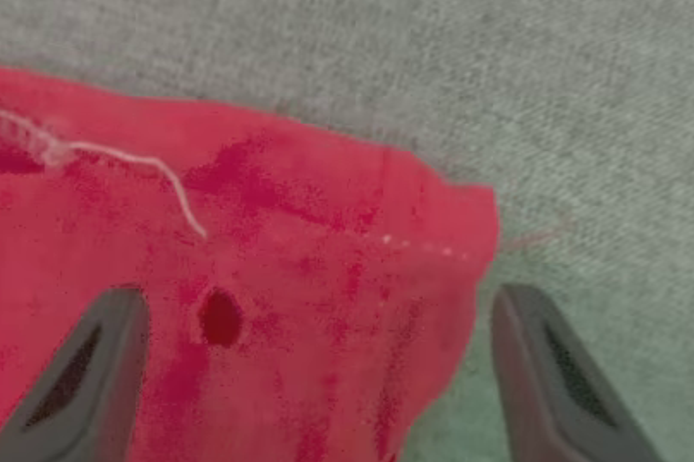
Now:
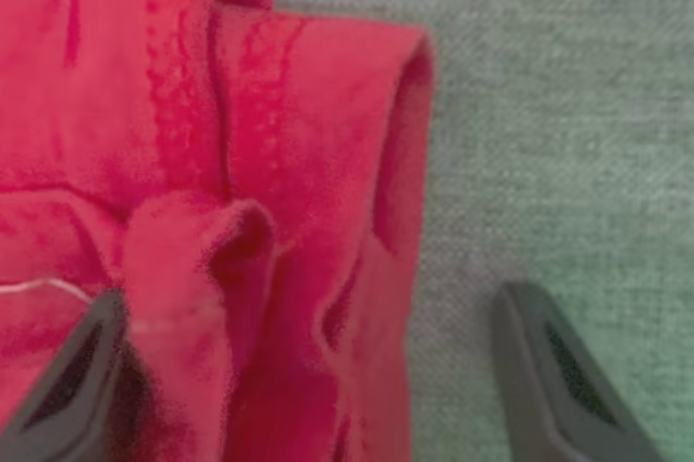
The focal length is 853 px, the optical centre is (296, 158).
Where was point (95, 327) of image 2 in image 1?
on the gripper
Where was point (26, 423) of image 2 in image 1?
on the gripper
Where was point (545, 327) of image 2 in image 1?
on the gripper
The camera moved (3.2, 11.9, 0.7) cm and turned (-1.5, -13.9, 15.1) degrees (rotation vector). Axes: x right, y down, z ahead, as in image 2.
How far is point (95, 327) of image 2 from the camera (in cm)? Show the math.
Match in image 1: it moves with the camera, so can't triangulate
Depth by eye ≈ 9.0 cm
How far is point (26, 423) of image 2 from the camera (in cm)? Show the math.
Match in image 1: it moves with the camera, so can't triangulate
Depth by eye ≈ 7.9 cm
